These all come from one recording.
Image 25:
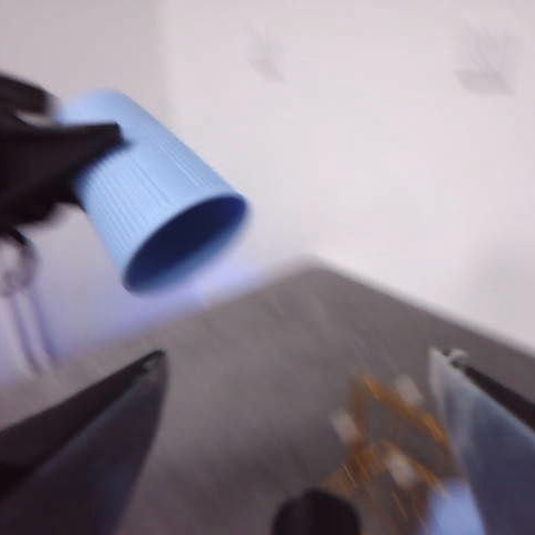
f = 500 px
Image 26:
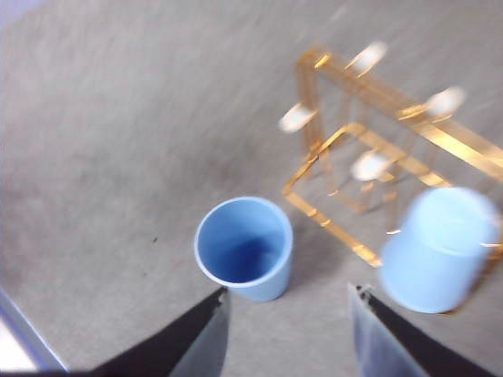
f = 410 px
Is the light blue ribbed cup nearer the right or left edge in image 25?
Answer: Left
